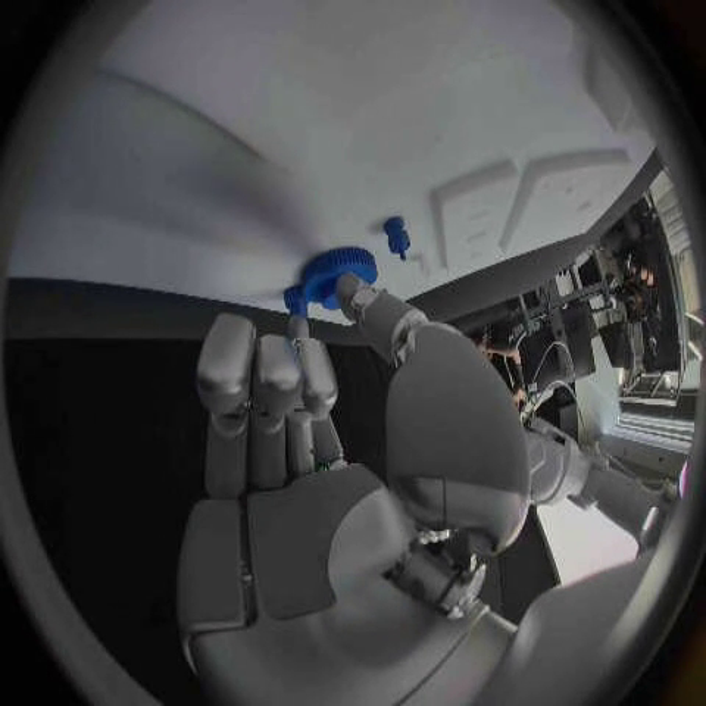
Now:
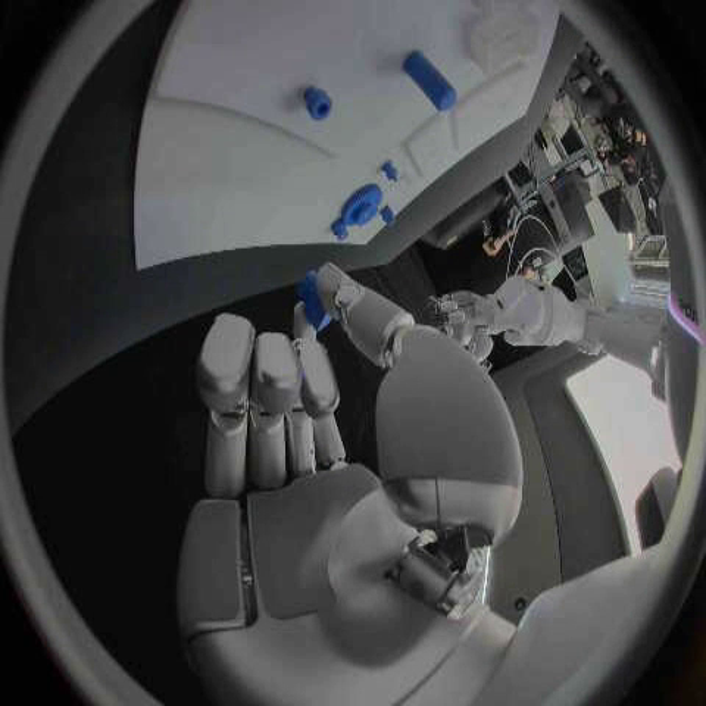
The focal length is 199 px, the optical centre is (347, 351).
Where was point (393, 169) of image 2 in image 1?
[404, 237]
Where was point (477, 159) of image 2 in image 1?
[512, 268]
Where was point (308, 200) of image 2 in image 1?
[230, 241]
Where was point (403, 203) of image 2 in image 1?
[409, 294]
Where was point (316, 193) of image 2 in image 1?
[246, 232]
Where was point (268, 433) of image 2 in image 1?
moved
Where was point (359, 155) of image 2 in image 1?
[338, 178]
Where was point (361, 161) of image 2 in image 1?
[342, 194]
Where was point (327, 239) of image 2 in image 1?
[284, 307]
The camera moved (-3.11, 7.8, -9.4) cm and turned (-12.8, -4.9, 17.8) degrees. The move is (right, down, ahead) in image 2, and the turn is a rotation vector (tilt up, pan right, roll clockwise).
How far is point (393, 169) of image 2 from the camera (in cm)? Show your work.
Match in image 1: (404, 237)
Lens distortion: too large to triangulate
Depth ≈ 18.5 cm
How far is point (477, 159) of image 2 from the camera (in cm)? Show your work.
Match in image 1: (512, 268)
Lens distortion: too large to triangulate
Depth ≈ 28.2 cm
